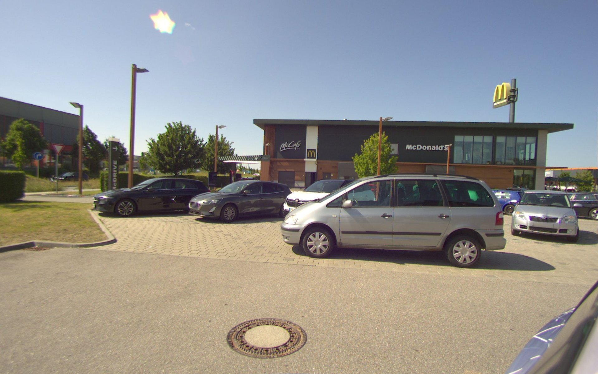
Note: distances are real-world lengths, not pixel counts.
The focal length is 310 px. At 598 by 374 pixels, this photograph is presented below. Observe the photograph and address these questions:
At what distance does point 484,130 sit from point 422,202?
42.2 metres

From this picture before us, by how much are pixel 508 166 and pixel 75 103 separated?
47.2 meters

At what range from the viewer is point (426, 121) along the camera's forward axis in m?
40.2

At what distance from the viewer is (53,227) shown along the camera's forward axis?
26.3ft

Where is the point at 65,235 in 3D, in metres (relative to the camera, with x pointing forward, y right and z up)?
(7.24, -5.37, -1.17)

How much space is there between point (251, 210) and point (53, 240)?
5.85 metres

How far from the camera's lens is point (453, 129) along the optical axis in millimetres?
41486

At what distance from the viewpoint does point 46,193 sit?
20966 mm

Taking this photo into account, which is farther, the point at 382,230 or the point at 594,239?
the point at 594,239

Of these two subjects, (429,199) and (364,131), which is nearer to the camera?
(429,199)

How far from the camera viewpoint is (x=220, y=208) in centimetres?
1046

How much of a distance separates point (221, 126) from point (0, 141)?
36.2 metres

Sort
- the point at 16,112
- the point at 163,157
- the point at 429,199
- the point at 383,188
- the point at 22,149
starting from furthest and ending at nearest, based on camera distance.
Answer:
the point at 16,112 → the point at 22,149 → the point at 163,157 → the point at 383,188 → the point at 429,199

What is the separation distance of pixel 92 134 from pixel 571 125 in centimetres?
7435

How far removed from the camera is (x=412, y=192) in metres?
6.13

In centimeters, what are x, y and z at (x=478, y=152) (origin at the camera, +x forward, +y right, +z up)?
(4390, 2607, 423)

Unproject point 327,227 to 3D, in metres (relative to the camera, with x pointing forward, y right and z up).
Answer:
(6.61, 0.69, -0.90)

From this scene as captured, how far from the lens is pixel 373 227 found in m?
6.13

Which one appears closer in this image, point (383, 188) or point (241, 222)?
point (383, 188)

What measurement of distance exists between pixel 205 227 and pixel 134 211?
12.3 ft

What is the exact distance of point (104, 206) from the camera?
10793 millimetres

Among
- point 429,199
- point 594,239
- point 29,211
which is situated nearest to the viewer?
point 429,199

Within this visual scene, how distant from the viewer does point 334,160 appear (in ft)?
143
